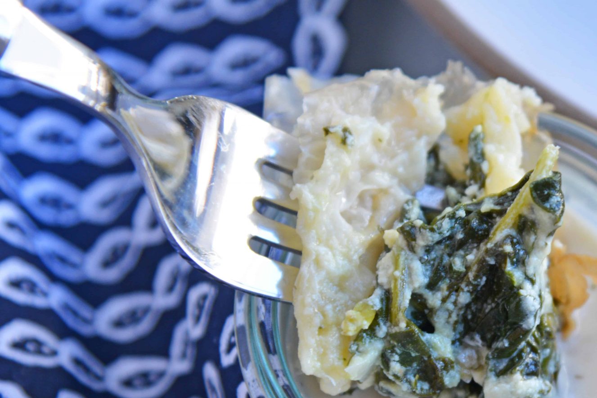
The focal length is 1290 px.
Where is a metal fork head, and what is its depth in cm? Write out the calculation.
Pixel: (218, 186)
Opposite edges: (136, 95), (291, 298)
Apparent span = √((291 - 136)² + (298 - 95)²) = 255 px
Real span ≈ 3.9 cm
Distance from the camera = focal length × real span / apparent span = 1290 × 3.9 / 255 = 19.7 cm
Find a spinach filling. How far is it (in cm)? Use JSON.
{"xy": [466, 300], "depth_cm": 19.6}
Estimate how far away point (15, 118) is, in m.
0.248
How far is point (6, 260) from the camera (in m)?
0.234
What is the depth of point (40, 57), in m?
0.186
